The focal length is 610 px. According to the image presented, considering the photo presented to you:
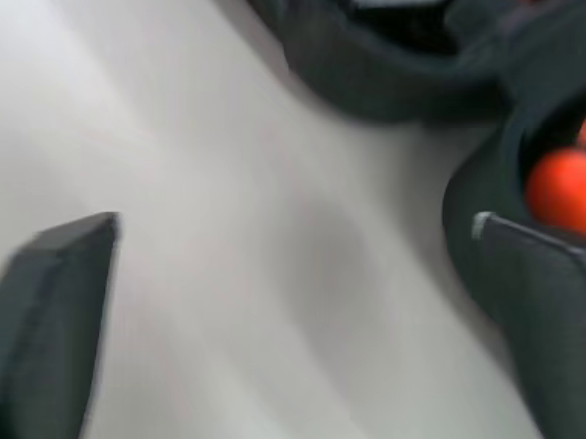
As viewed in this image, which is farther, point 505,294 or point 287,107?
point 287,107

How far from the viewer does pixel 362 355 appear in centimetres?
13.1

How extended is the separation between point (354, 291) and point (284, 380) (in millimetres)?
26

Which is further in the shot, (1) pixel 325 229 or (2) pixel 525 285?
(1) pixel 325 229

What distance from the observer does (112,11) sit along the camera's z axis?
0.456ft

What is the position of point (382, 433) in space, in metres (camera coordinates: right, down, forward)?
(0.018, 0.044, 0.126)

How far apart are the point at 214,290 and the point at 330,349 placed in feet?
0.090

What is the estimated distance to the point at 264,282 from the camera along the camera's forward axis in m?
0.128

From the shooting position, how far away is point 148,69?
0.137 m

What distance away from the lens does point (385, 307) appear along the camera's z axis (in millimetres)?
137

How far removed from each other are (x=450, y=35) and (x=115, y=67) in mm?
79

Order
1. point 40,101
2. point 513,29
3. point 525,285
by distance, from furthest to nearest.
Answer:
point 513,29 → point 40,101 → point 525,285

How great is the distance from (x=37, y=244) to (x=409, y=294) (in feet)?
0.282

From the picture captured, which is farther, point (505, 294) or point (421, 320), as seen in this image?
point (421, 320)

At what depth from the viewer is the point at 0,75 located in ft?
0.402

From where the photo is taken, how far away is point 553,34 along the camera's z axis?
155 mm

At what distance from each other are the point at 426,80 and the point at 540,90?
1.44 inches

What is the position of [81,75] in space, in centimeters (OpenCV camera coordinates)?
(-4.7, -3.2, 13.0)

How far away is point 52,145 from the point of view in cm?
12.1

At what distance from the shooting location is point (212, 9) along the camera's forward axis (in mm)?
151

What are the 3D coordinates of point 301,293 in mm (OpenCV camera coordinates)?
(1, 16, 131)

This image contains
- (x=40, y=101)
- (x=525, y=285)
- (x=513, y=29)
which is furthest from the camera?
(x=513, y=29)

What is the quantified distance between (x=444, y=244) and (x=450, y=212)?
0.012 m
